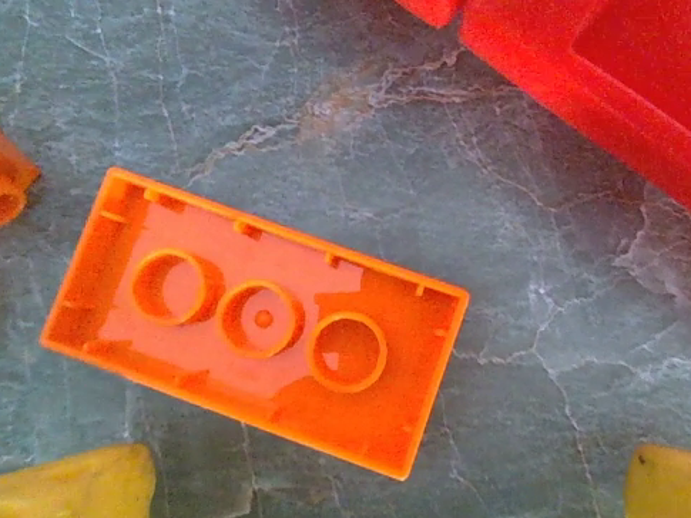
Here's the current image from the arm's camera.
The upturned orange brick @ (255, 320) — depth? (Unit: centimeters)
The range from the camera to the upturned orange brick @ (255, 320) is 9.6 cm.
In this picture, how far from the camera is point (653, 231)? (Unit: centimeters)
From the lens, point (653, 231) is about 10.0 cm away.
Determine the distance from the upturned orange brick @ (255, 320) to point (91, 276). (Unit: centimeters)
As the crow flies, the upturned orange brick @ (255, 320) to point (91, 276) is 2.9 cm.
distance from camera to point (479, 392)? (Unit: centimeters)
The depth of point (479, 392) is 10.0 cm.
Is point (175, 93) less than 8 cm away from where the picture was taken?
No
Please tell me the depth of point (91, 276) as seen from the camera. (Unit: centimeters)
Point (91, 276) has a depth from the camera of 9.8 cm.
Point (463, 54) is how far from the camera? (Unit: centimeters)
Looking through the camera, point (463, 54) is about 10.7 cm away.
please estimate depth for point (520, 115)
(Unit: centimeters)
From where the picture was taken, point (520, 115) is about 10.5 cm away.
